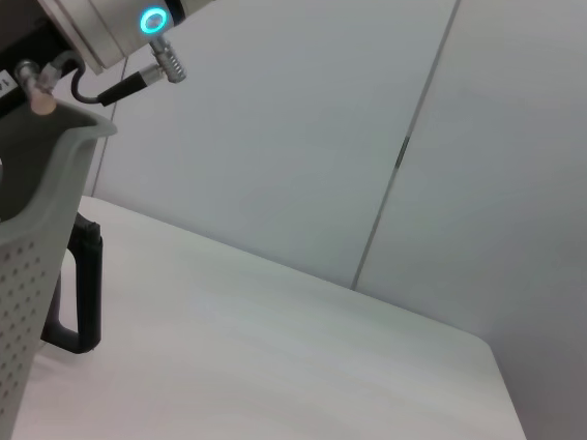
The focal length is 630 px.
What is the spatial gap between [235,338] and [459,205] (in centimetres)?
36.8

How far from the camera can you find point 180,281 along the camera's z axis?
0.669 meters

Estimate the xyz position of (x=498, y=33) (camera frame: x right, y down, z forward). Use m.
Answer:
(0.245, -0.224, 0.758)

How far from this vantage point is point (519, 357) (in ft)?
2.691

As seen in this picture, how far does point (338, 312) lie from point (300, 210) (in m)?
0.164

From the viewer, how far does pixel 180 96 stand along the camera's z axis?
2.750ft

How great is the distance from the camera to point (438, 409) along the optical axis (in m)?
0.572

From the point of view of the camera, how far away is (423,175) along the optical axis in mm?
803

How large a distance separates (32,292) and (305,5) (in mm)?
595

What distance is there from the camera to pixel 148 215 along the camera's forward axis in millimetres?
876

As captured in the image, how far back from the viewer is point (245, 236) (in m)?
0.857

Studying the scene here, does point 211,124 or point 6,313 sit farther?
point 211,124

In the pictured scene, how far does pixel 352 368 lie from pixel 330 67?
15.33 inches

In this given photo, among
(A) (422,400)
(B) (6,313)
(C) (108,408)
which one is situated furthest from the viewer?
(A) (422,400)

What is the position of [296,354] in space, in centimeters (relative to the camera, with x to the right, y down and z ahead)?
(0.3, 12.5, 58.6)

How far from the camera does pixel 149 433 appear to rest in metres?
0.409

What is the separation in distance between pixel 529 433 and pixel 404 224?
32.2 centimetres

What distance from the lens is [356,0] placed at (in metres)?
0.779

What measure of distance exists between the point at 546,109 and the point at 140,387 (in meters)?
0.575

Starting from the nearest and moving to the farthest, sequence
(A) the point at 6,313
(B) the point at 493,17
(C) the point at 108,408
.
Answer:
1. (A) the point at 6,313
2. (C) the point at 108,408
3. (B) the point at 493,17

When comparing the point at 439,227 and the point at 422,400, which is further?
the point at 439,227

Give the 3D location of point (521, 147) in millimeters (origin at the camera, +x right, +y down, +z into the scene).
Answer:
(279, -89, 775)
